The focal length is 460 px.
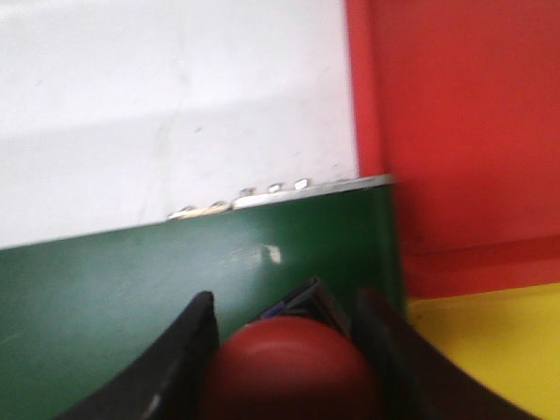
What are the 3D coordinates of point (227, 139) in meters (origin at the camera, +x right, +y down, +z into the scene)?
(-0.034, -0.046, 0.297)

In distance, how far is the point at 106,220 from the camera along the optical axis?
0.966ft

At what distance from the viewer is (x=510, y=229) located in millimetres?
284

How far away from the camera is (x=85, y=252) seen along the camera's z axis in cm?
22.4

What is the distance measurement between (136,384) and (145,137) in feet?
0.803

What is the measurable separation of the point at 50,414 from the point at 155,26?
233 millimetres

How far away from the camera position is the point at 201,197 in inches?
11.58

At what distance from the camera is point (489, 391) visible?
72mm

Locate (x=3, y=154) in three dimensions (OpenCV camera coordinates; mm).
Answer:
(-178, -36, 300)

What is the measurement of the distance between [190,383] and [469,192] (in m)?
0.246

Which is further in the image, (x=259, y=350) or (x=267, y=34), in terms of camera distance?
(x=267, y=34)

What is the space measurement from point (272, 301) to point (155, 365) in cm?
14.3

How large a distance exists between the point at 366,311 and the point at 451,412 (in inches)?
1.38

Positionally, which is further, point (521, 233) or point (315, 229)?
point (521, 233)

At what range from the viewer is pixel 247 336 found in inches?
3.66

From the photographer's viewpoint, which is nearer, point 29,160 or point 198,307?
point 198,307

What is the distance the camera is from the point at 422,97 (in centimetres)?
29.3

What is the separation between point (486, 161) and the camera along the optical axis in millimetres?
288

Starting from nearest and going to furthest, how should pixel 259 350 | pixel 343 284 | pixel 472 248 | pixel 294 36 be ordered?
pixel 259 350
pixel 343 284
pixel 472 248
pixel 294 36

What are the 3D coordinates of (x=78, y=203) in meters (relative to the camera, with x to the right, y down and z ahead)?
(-0.128, -0.004, 0.295)

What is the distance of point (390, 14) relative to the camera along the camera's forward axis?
298mm

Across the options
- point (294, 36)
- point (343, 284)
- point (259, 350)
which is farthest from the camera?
point (294, 36)

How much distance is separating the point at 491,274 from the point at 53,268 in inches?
8.90
